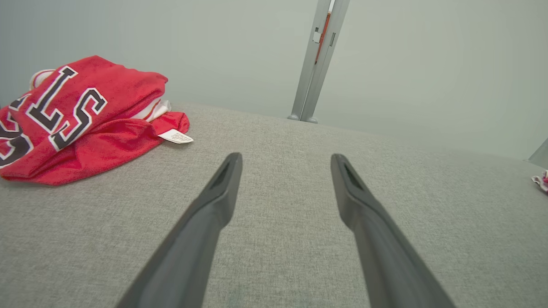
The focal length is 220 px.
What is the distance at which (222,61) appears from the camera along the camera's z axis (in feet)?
2.065

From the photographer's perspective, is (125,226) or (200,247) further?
(125,226)

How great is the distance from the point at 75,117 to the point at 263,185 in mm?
197

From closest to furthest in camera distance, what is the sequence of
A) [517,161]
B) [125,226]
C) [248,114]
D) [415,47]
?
[125,226], [248,114], [517,161], [415,47]

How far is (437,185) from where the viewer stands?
0.307 meters

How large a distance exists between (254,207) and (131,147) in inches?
6.01

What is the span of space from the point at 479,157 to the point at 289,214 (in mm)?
465

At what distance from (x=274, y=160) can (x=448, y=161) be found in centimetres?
32.9

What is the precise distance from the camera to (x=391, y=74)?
649mm

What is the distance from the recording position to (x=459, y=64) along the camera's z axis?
62.9 centimetres

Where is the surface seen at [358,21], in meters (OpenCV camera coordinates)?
(0.226, -0.354, 0.570)

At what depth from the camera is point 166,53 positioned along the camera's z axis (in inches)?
24.26

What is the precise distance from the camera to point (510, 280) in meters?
0.202

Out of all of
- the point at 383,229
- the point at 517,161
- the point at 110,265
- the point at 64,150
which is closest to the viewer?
the point at 383,229

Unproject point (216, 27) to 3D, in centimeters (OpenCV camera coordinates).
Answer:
(-15.3, -33.8, 57.9)

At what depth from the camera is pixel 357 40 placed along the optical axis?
596mm

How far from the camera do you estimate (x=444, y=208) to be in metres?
0.268

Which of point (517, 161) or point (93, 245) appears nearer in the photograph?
point (93, 245)

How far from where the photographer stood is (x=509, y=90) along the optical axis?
67.1cm

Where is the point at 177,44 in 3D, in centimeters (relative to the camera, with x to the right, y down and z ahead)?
(-26.5, -30.2, 60.4)

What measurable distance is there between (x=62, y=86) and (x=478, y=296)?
430 millimetres

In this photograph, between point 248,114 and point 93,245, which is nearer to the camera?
point 93,245

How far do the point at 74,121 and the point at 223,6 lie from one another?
490 mm
